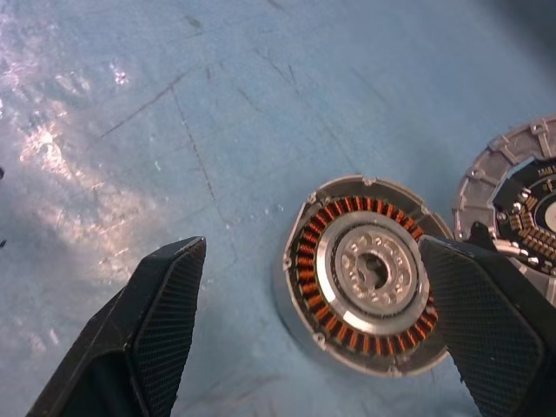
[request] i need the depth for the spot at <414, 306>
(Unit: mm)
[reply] approximately 160 millimetres
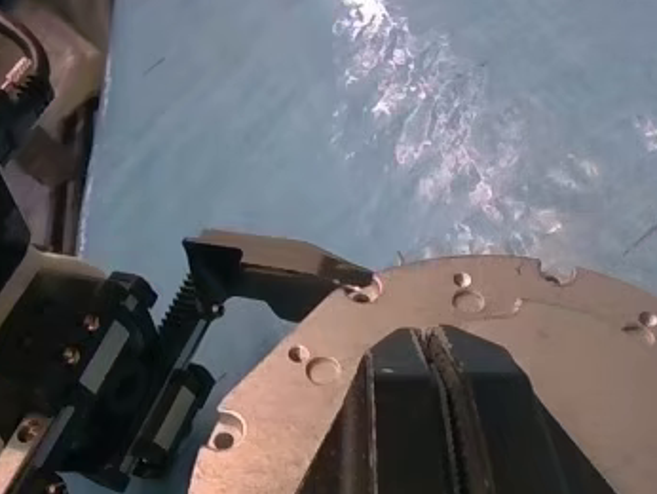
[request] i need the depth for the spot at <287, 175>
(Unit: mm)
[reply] approximately 321 millimetres
